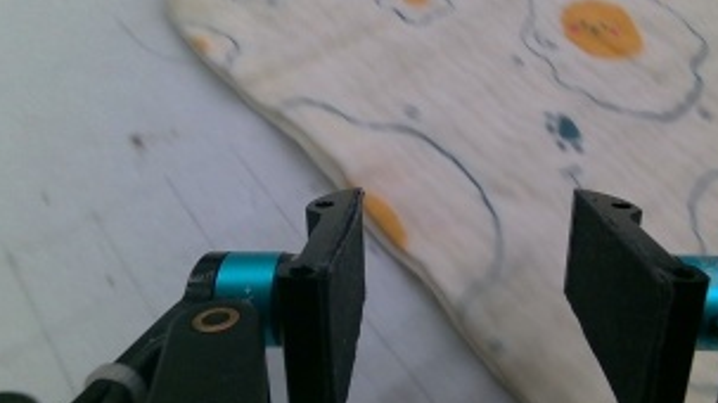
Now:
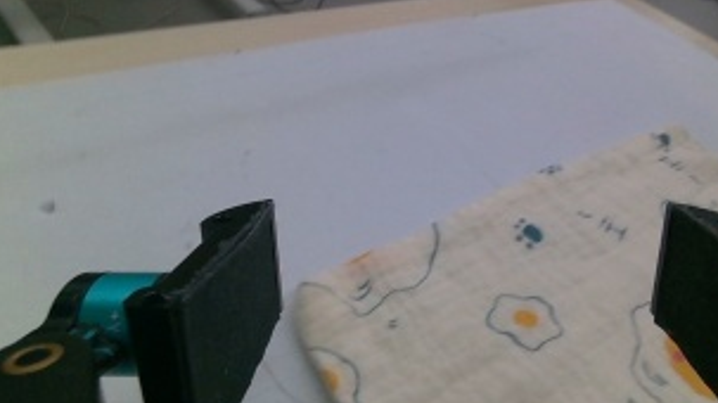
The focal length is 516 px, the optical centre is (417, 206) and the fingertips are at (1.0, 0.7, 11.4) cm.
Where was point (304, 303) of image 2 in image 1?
out of view
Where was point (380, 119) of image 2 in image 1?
out of view
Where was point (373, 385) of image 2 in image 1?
[244, 47]
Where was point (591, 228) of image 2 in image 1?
out of view
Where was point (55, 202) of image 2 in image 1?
out of view
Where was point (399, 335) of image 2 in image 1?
[277, 8]
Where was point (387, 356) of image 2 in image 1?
[261, 26]
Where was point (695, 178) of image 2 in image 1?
out of view
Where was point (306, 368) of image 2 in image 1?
[173, 36]
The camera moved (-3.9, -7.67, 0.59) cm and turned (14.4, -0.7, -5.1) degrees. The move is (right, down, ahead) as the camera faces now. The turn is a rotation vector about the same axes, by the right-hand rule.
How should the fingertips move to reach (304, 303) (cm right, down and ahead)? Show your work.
Same point in image 1: out of view, so can't triangulate
Depth ≈ 19.9 cm
Right of the camera = (x − centre x) × depth / focal length = (304 − 417) × 19.9 / 516 = -4.4 cm
Down from the camera = (y − centre y) × depth / focal length = (303 − 206) × 19.9 / 516 = 3.7 cm
From the fingertips = (right, down, depth) − fingertips = (-4.4, 3.7, 19.9) − (1.0, 0.7, 11.4) = (-5.4, 3.0, 8.5) cm
Between the fingers? no
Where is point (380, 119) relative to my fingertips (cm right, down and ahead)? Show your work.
Same point in image 1: out of view, so can't triangulate
Depth ≈ 29.5 cm
Right of the camera = (x − centre x) × depth / focal length = (380 − 417) × 29.5 / 516 = -2.1 cm
Down from the camera = (y − centre y) × depth / focal length = (119 − 206) × 29.5 / 516 = -5.0 cm
From the fingertips = (right, down, depth) − fingertips = (-2.1, -5.0, 29.5) − (1.0, 0.7, 11.4) = (-3.1, -5.7, 18.1) cm
Between the fingers? no
